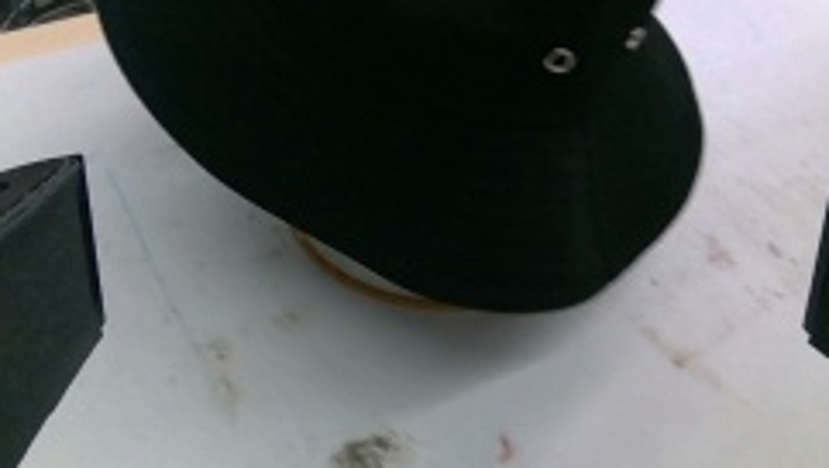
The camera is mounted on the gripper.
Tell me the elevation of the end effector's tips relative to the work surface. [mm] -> 200
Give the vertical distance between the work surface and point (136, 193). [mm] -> 0
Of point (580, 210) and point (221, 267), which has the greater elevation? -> point (580, 210)
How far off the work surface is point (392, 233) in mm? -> 99
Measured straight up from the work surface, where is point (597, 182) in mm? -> 102
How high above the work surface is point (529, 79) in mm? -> 146
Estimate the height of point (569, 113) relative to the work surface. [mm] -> 129
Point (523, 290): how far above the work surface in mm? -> 83
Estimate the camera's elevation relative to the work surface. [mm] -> 279
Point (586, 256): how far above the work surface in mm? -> 87
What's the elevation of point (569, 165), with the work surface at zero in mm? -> 113
